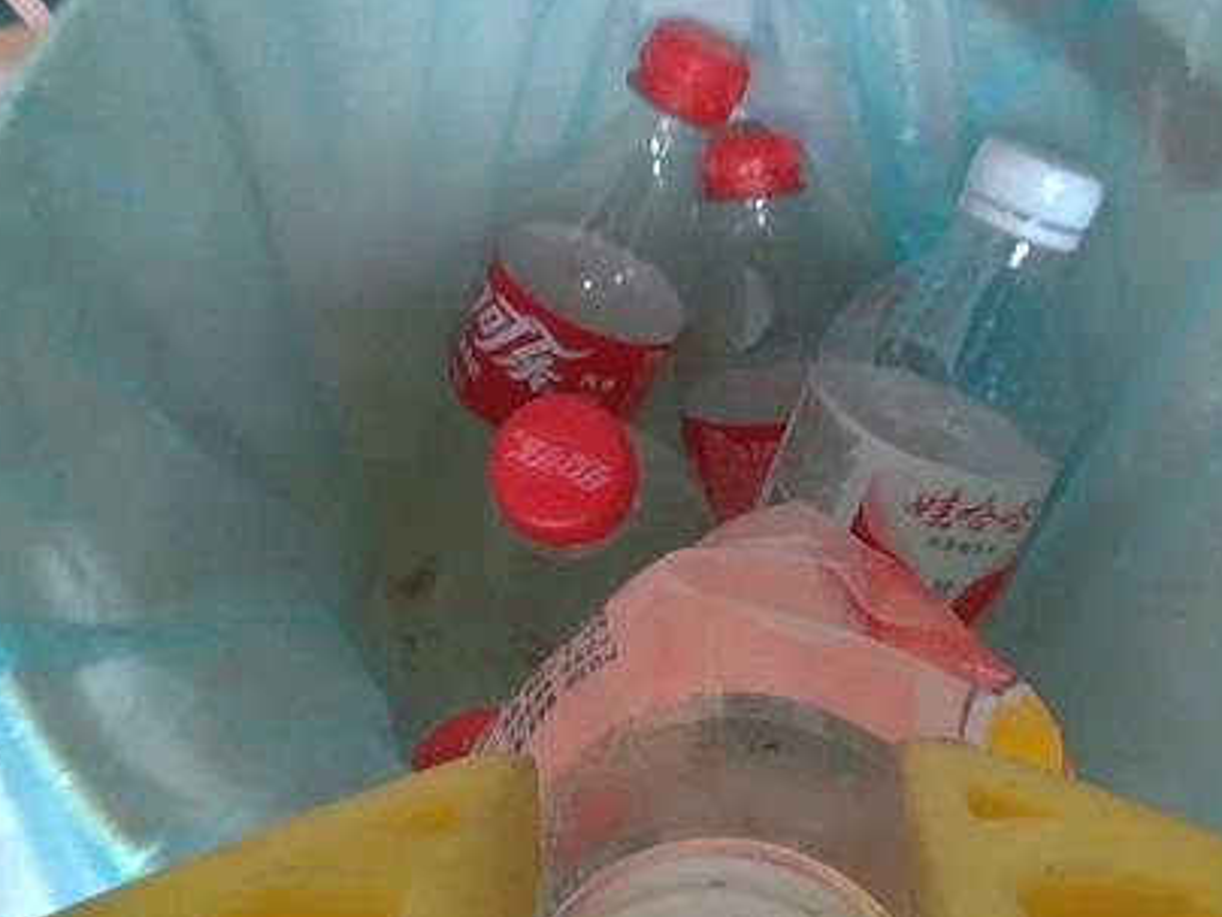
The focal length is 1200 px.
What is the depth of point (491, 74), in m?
0.313
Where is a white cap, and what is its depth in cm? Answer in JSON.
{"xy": [1023, 192], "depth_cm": 26.1}
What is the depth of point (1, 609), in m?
0.175
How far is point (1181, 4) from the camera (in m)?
0.249
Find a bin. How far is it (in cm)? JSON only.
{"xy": [264, 131], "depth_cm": 27.5}
